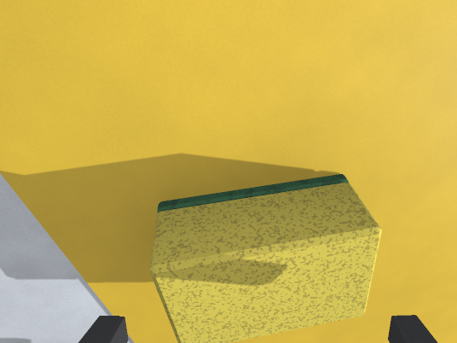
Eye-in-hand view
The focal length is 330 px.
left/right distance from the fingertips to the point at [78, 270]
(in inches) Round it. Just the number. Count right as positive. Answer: -3
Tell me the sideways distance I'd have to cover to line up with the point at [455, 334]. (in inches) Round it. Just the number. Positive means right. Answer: +6
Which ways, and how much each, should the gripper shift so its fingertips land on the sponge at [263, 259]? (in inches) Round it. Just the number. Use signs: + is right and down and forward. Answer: +0, -1, +0
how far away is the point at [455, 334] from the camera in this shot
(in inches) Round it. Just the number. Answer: 11
